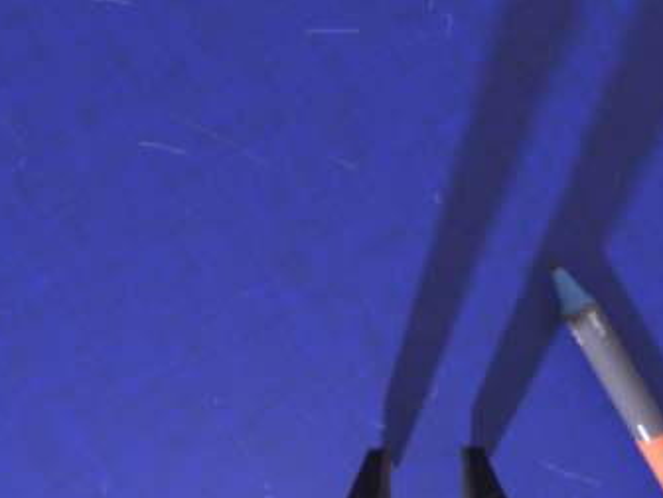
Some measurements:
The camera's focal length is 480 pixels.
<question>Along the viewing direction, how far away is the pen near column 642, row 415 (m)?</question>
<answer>0.123</answer>
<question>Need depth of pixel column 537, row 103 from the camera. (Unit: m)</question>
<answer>0.143</answer>
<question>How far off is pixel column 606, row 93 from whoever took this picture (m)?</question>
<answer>0.139</answer>
